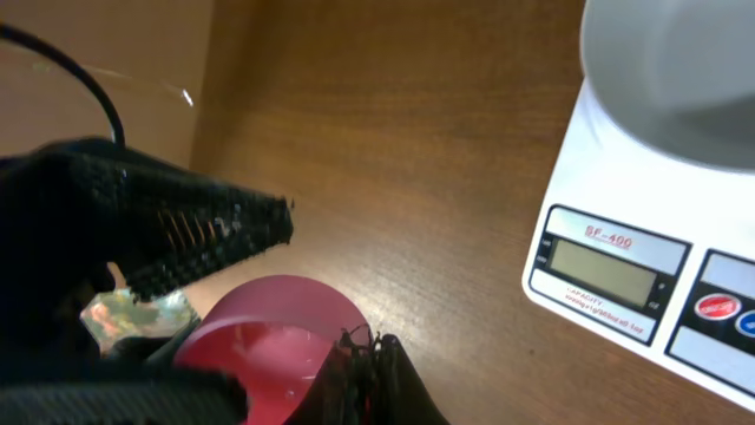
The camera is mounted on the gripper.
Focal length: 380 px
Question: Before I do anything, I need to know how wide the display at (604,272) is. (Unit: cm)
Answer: 1.8 cm

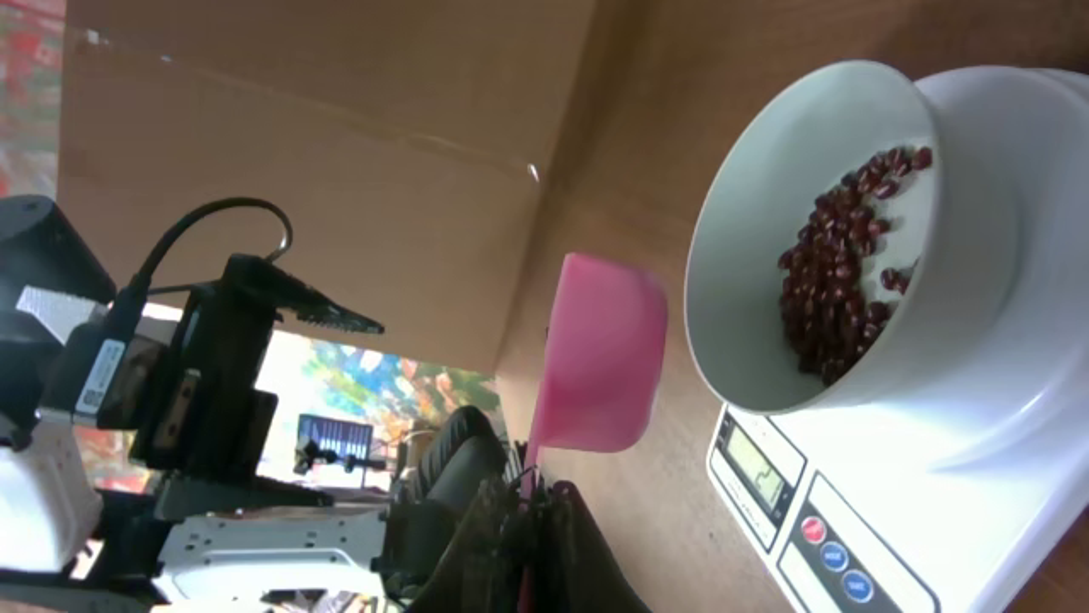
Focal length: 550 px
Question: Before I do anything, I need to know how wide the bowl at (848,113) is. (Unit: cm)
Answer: 11.2 cm

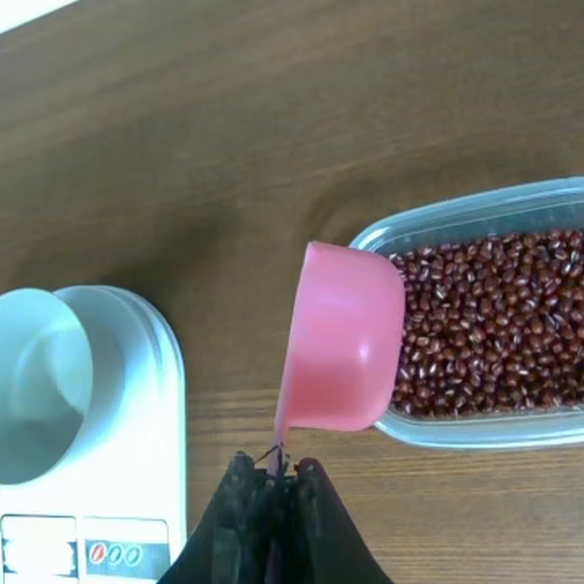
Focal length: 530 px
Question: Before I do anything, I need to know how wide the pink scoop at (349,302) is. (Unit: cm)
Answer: 2.3 cm

